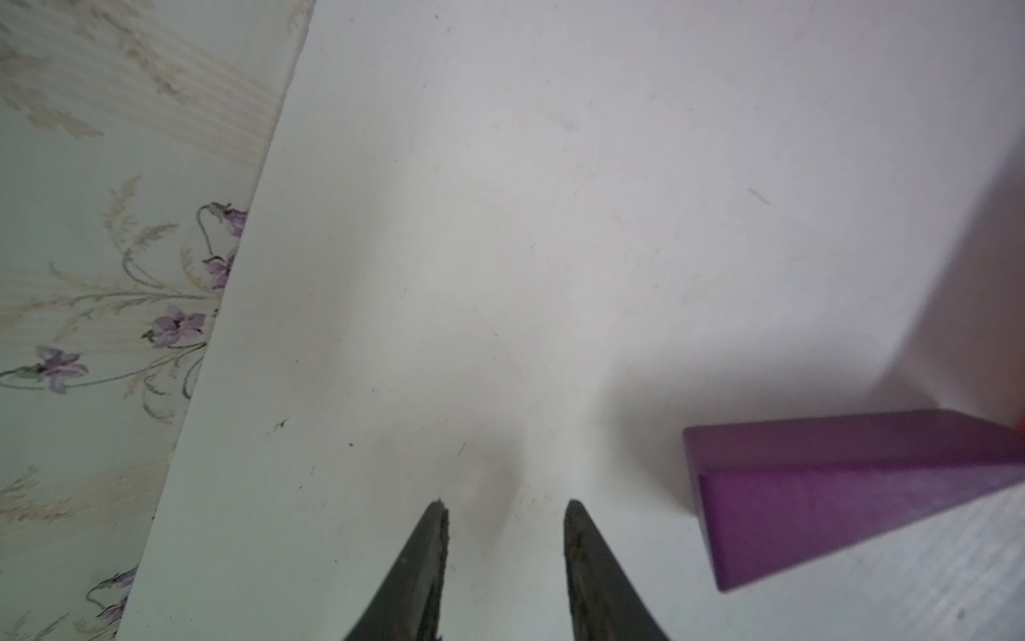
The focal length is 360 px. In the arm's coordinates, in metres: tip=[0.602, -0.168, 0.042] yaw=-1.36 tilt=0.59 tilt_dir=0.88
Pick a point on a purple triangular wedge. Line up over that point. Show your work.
Purple triangular wedge: pixel (905, 477)
Spot straight below the gripper: (537, 475)
Offset right in the image ≈ 0.079 m
Offset up in the image ≈ 0.022 m
Image right, in the arm's axes = (cos(yaw), sin(yaw)) = (cos(-1.36), sin(-1.36)) = (0.209, -0.978)
Image up, in the arm's axes = (-sin(yaw), cos(yaw)) = (0.978, 0.209)
Move = offset right × image right + offset up × image up = 0.079 × (0.209, -0.978) + 0.022 × (0.978, 0.209) = (0.038, -0.073) m
Goal = tip + move = (0.602, -0.168) + (0.038, -0.073) = (0.640, -0.241) m
Length of the move = √(0.038² + (-0.073)²) = 0.082 m
Lined up already (within 0.02 m)? 0.082 ≥ 0.02, so no
